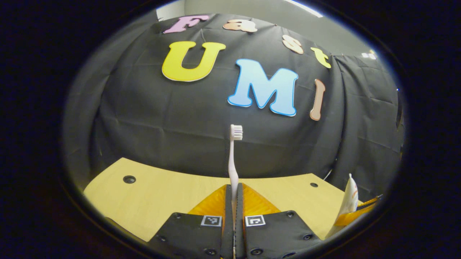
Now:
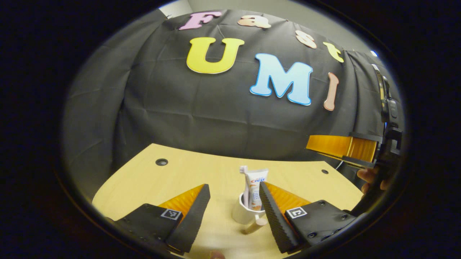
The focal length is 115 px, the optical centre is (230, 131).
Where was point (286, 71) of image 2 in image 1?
[269, 78]
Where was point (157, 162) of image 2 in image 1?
[124, 178]
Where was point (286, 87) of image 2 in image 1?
[268, 96]
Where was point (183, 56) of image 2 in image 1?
[160, 61]
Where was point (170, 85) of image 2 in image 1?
[143, 93]
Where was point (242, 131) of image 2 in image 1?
[218, 147]
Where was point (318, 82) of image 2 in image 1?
[304, 89]
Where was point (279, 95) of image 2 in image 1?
[261, 106]
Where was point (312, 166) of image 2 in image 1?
[300, 180]
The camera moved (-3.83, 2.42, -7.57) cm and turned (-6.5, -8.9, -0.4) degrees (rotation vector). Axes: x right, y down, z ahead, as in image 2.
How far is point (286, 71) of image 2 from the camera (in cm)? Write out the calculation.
In image 1: (269, 78)
Lens distortion: too large to triangulate
Estimated depth ≈ 56.7 cm
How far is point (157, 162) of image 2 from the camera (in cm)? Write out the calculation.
In image 1: (124, 178)
Lens distortion: too large to triangulate
Estimated depth ≈ 40.8 cm
